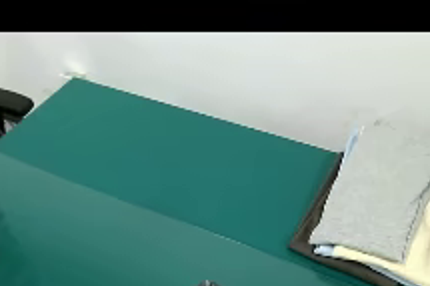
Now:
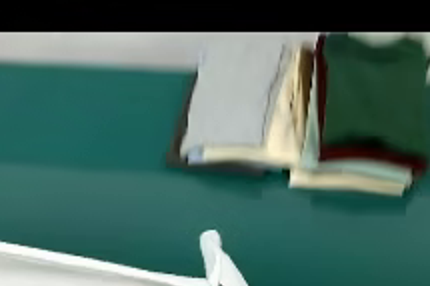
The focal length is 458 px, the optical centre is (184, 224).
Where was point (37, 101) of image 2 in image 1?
[180, 148]
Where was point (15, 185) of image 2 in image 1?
[138, 222]
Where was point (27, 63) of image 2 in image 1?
[180, 111]
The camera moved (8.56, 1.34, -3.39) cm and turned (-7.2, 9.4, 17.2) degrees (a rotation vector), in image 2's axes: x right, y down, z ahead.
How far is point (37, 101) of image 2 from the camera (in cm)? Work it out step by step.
In image 1: (180, 148)
Lens distortion: small
With the camera's turn undone = (180, 148) rotated by (7.2, -9.4, -17.2) degrees = (71, 102)
Disparity in x = 71 - 37 = 34 px
Pixels from centre = 71 - 184 = -113 px
Depth = (focal length × move right - pixels from centre × move ahead) / disparity = (458 × 8.56 - (-113) × (-3.39)) / 34 = (3920.48 - 383.07) / 34 = 3537.41 / 34 = 104.0 cm
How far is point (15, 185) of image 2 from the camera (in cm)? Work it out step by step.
In image 1: (138, 222)
Lens distortion: small
With the camera's turn undone = (138, 222) rotated by (7.2, -9.4, -17.2) degrees = (53, 190)
Disparity in x = 53 - 15 = 38 px
Pixels from centre = 53 - 184 = -131 px
Depth = (focal length × move right - pixels from centre × move ahead) / disparity = (458 × 8.56 - (-131) × (-3.39)) / 38 = (3920.48 - 444.09) / 38 = 3476.39 / 38 = 91.5 cm
